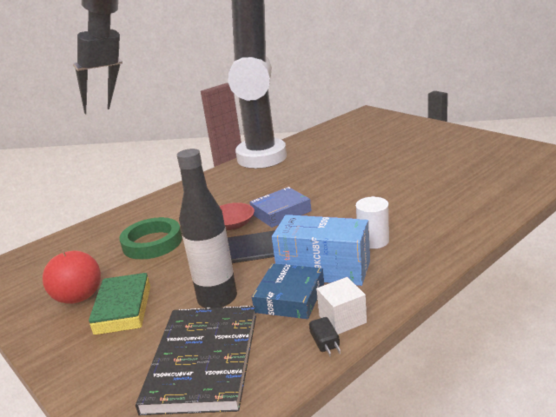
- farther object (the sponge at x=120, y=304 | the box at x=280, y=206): The box
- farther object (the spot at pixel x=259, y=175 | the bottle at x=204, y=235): The spot at pixel x=259, y=175
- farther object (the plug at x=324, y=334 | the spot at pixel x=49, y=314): The spot at pixel x=49, y=314
